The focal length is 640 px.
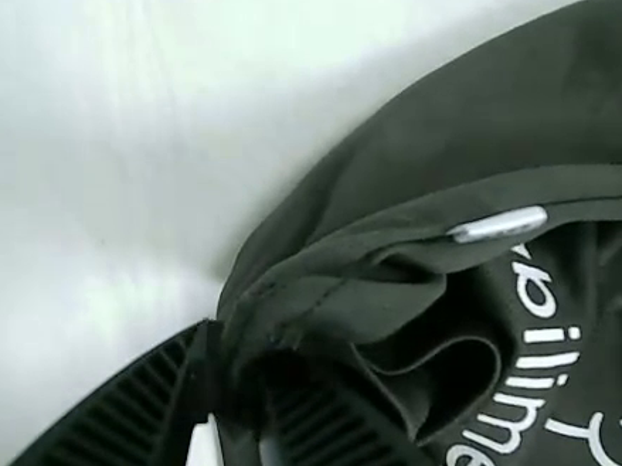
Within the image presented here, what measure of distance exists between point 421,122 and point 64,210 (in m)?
0.10

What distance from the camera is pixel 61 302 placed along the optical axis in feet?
0.62

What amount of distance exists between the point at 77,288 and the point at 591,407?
0.15 metres

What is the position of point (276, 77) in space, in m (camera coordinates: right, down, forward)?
(-0.010, -0.043, 0.179)

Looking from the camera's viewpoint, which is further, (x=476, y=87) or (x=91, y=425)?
(x=476, y=87)

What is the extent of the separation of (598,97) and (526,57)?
0.069ft

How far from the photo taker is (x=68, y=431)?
94mm

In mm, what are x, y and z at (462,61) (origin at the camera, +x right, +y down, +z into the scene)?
(39, -44, 171)

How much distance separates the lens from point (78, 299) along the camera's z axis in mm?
190

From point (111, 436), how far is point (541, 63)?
0.449ft

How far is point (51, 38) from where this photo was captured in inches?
7.01

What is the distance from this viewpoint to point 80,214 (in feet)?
0.61

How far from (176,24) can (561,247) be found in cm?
12.0

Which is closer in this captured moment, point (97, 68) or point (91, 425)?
point (91, 425)

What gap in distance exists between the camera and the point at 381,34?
17.8 centimetres

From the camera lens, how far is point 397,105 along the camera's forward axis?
0.17 m

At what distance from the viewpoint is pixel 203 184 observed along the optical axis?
18.4 centimetres

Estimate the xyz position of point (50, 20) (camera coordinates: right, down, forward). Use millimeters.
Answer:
(-73, -60, 177)

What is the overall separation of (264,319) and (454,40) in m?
0.10

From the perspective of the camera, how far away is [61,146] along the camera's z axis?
18.3 cm

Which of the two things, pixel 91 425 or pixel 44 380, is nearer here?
pixel 91 425
